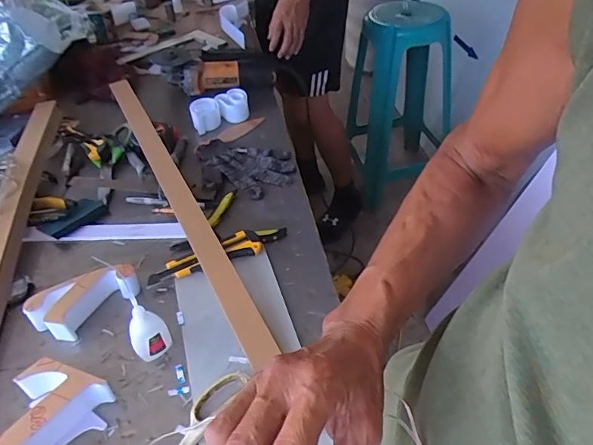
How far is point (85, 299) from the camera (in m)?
0.61
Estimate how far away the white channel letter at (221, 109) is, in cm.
99.7
